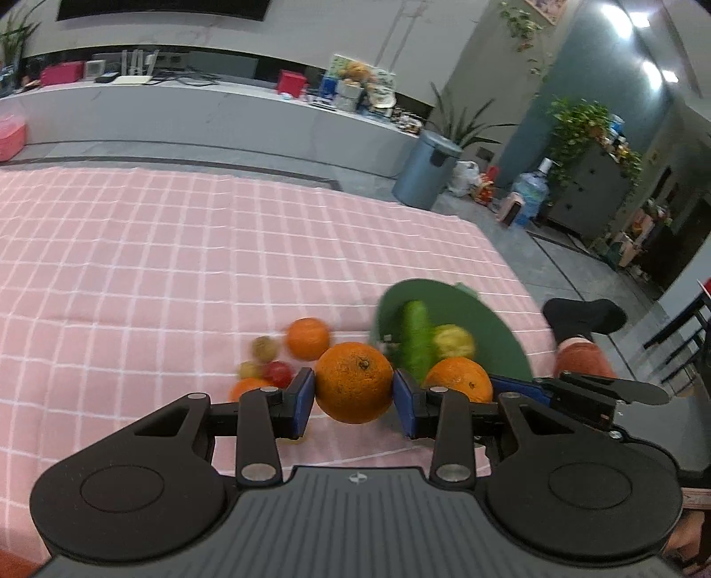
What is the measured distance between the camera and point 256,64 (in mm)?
1439

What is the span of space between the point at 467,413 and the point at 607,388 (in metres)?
0.148

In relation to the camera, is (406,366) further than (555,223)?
No

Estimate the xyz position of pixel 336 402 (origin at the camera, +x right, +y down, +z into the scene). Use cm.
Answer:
(-0.9, 4.9, 14.7)

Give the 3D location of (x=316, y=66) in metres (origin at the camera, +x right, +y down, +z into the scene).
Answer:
(-0.227, -1.286, 1.528)

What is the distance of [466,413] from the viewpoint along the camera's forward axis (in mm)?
89

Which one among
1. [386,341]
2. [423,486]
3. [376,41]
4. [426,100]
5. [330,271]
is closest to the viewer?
[423,486]

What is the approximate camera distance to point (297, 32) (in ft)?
4.368

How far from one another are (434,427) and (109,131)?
188.8 centimetres

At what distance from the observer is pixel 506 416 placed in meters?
0.084

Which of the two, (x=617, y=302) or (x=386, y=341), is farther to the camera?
(x=617, y=302)

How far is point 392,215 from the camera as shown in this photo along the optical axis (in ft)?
2.111

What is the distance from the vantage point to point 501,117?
202.3 centimetres

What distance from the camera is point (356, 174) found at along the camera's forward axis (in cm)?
179.6

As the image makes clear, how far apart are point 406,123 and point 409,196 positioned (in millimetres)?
501

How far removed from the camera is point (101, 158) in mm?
1111

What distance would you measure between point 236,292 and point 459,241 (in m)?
0.493

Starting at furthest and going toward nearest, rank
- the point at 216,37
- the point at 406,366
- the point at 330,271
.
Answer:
the point at 216,37, the point at 330,271, the point at 406,366

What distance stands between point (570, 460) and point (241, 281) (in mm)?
377

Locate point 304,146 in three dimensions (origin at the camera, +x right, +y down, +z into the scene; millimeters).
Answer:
(-279, -806, 1638)

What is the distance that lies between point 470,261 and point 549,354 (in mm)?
239

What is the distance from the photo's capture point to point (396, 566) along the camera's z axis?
37 mm

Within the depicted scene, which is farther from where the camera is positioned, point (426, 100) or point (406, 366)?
point (426, 100)
